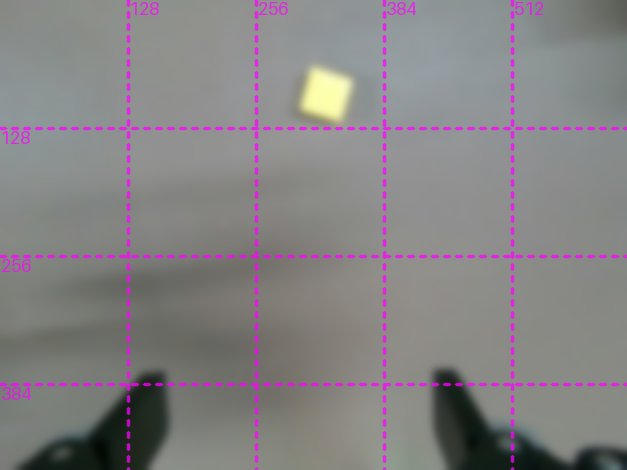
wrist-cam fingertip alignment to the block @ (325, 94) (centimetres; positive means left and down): (-1, -15)
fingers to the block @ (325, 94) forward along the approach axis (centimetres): 37
